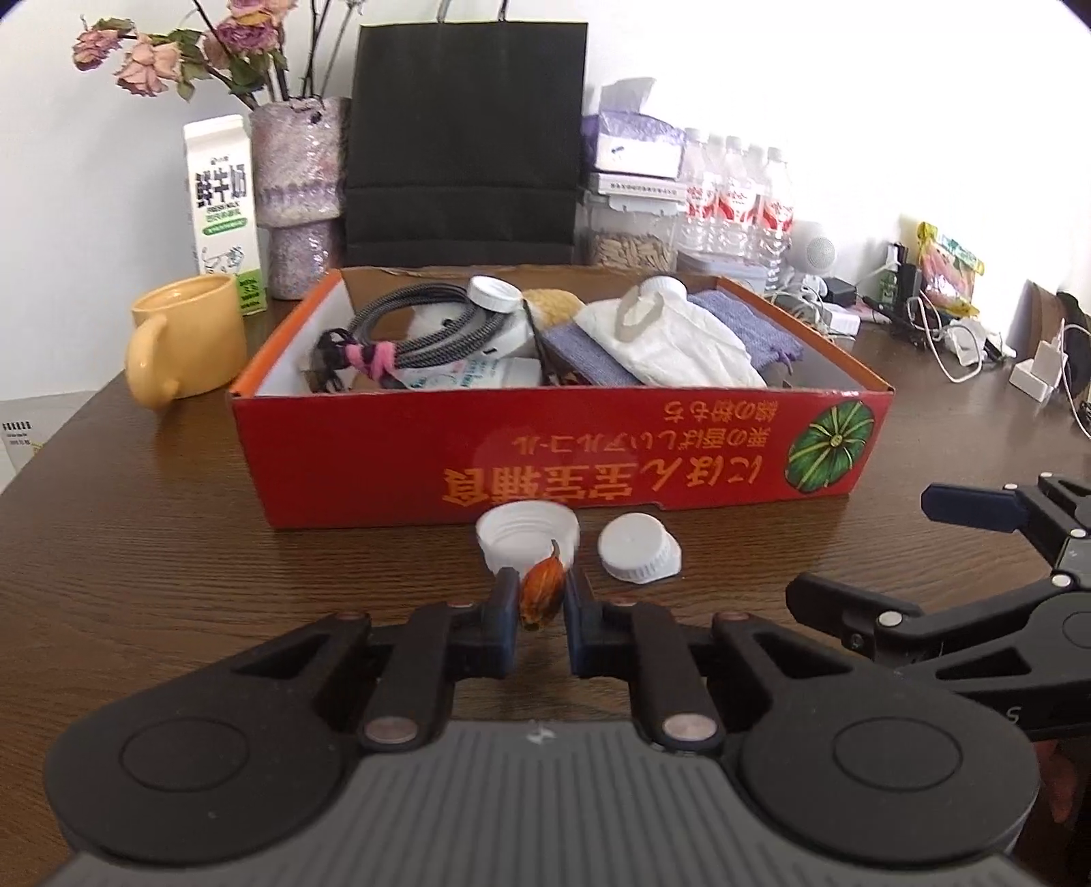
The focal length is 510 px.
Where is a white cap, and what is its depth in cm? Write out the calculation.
Position in the image: (638, 553)
Endpoints: (601, 559), (673, 538)
Size in the image = sqrt((673 - 601)^2 + (559 - 538)^2) = 75 px
Actual size ≈ 3.2 cm
Depth = focal length * actual size / size in the image = 510 * 3.2 / 75 = 21.8 cm
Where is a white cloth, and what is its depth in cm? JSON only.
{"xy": [687, 349], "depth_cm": 27.3}
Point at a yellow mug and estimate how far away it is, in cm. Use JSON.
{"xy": [187, 346], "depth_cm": 30.6}
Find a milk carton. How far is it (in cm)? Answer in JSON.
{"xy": [217, 146], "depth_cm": 37.9}
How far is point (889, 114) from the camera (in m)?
0.537
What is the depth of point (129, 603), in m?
0.167
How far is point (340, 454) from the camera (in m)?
0.198
